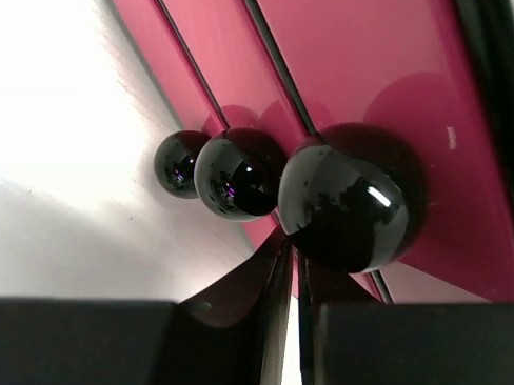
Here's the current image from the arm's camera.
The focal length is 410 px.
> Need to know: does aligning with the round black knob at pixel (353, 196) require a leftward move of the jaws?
No
